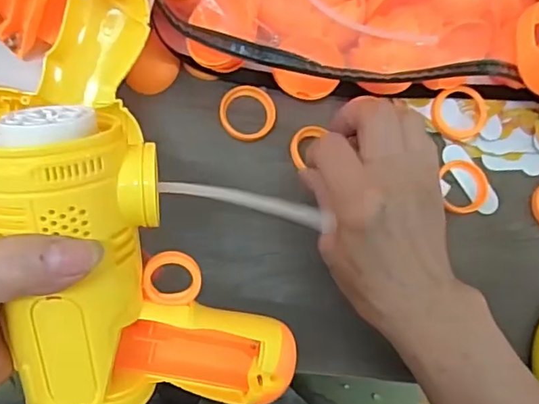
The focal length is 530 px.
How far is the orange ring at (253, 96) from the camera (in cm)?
33.9
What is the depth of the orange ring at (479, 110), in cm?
35.2
